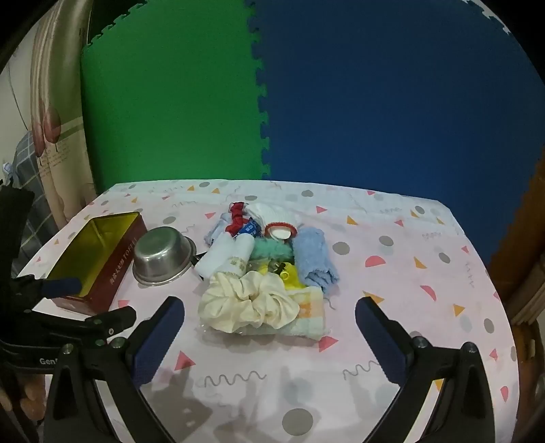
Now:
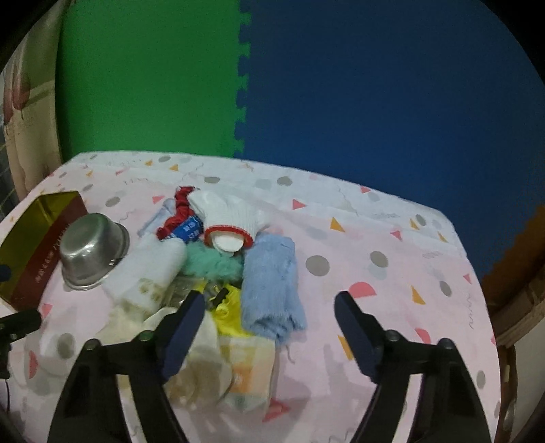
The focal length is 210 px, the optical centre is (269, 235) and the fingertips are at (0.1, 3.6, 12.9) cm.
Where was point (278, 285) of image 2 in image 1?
[319, 253]
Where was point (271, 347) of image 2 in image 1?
[320, 291]
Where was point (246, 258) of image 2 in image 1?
[294, 243]
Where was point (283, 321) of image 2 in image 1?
[324, 275]
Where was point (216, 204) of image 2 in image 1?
[267, 211]
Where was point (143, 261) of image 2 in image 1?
[225, 249]
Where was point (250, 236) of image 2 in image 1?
[295, 228]
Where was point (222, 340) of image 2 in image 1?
[288, 292]
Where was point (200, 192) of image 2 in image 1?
[252, 204]
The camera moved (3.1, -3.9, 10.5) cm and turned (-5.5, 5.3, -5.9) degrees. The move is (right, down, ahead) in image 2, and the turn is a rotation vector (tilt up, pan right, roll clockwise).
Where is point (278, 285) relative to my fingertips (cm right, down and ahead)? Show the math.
Same point in image 1: (319, 253)
Lens distortion: small
With the camera's turn undone = (319, 253) rotated by (5.5, -5.3, 5.9) degrees = (298, 237)
Parallax in y = 237 − 285 = -48 px
Pixels from centre = 237 − 235 = 2 px
Depth = (focal length × move down − pixels from centre × move ahead) / parallax = (210 × (-3.9) − 2 × 10.5) / (-48) = (-819 − 21) / (-48) = -840 / (-48) = 17.5 cm
Right of the camera = (x − centre x) × depth / focal length = (278 − 269) × 17.5 / 210 = 0.8 cm
Down from the camera = (y − centre y) × depth / focal length = (285 − 235) × 17.5 / 210 = 4.2 cm
Offset = (right, down, depth) − fingertips = (0.8, 4.2, 17.5) − (0.1, 3.6, 12.9) = (0.7, 0.6, 4.6) cm
Would the fingertips close on that exact spot? no
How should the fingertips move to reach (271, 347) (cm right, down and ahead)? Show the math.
Same point in image 1: (320, 291)
Lens distortion: too large to triangulate
Estimated depth ≈ 14.8 cm
Right of the camera ≈ 0.2 cm
Down from the camera ≈ 8.8 cm
Offset = (right, down, depth) − fingertips = (0.2, 8.8, 14.8) − (0.1, 3.6, 12.9) = (0.1, 5.2, 1.9) cm
Would the fingertips close on that exact spot? no
